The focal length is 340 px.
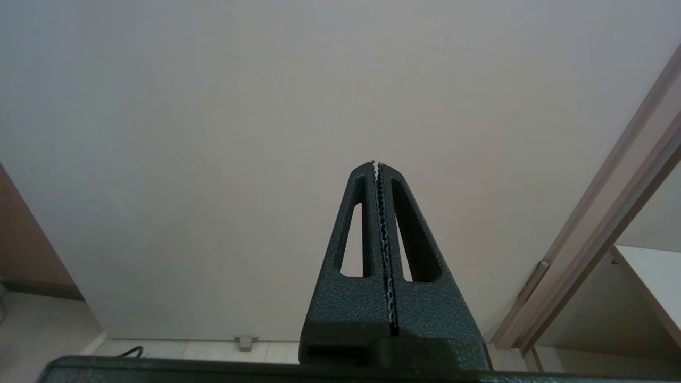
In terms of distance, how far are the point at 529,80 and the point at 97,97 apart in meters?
0.59

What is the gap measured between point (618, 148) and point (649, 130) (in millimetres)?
41

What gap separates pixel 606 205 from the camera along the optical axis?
1.754 feet

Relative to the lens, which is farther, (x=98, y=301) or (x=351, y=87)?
(x=98, y=301)

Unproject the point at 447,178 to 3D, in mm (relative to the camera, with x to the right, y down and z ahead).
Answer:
(164, -23, 535)

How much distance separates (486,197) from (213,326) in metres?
0.69

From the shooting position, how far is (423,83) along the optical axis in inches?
17.51

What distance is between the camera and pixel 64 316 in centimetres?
84.7

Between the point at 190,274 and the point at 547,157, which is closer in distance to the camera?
the point at 547,157

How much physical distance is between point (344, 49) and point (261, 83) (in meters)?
0.12

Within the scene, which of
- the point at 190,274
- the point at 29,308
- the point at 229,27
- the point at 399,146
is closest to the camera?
the point at 229,27

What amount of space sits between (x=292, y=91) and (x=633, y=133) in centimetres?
46.9

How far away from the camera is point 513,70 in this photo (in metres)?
0.43

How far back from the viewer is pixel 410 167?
20.69 inches

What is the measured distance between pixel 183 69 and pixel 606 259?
74.0 cm

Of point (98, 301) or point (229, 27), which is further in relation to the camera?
point (98, 301)

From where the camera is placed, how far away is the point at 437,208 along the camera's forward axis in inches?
22.59

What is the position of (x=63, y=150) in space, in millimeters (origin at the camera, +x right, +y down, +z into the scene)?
(-443, -67, 539)

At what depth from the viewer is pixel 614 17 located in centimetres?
38.7

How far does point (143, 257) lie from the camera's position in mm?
689

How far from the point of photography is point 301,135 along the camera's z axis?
500 millimetres

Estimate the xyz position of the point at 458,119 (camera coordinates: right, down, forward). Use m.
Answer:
(0.160, -0.101, 0.473)

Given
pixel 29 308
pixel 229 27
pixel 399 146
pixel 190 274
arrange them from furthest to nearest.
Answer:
pixel 29 308
pixel 190 274
pixel 399 146
pixel 229 27
